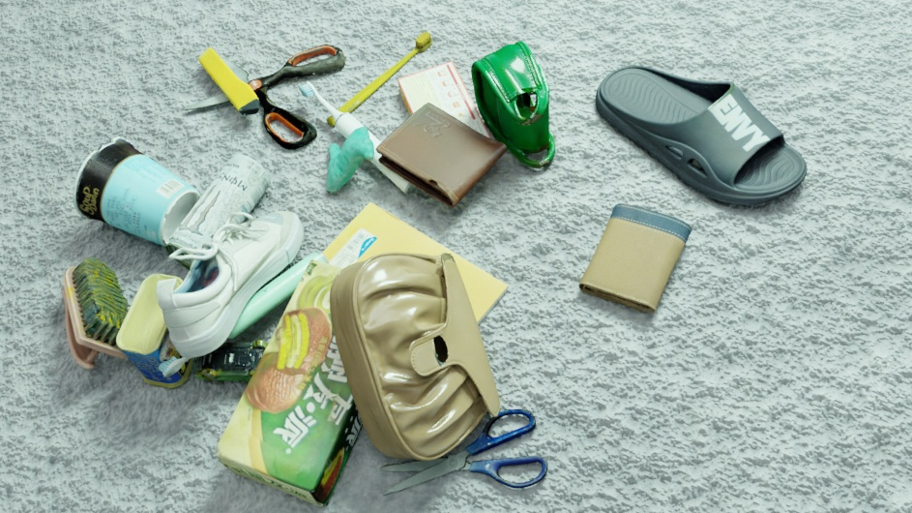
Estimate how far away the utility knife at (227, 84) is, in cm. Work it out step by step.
Edge pixels: (201, 55), (257, 111)
Actual size across the view ~ 10.6 cm
Size in pixels = sqrt((257 - 201)**2 + (111 - 55)**2) = 79 px
Focal length ~ 890 px
Distance = focal length * actual size / size in pixels = 890 * 10.6 / 79 = 119.4 cm
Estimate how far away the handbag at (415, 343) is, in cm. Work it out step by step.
Edge pixels: (378, 255), (440, 457)
Actual size across the view ~ 20.7 cm
Size in pixels = sqrt((440 - 378)**2 + (457 - 255)**2) = 211 px
Distance = focal length * actual size / size in pixels = 890 * 20.7 / 211 = 87.3 cm
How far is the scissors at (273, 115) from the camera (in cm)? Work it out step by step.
Edge pixels: (200, 62), (345, 62)
Actual size across the view ~ 19.3 cm
Size in pixels = 345 - 200 = 145 px
Distance = focal length * actual size / size in pixels = 890 * 19.3 / 145 = 118.5 cm
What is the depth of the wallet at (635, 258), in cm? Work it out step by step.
Edge pixels: (656, 212), (615, 301)
Actual size across the view ~ 10.8 cm
Size in pixels = sqrt((656 - 615)**2 + (301 - 212)**2) = 98 px
Distance = focal length * actual size / size in pixels = 890 * 10.8 / 98 = 98.1 cm
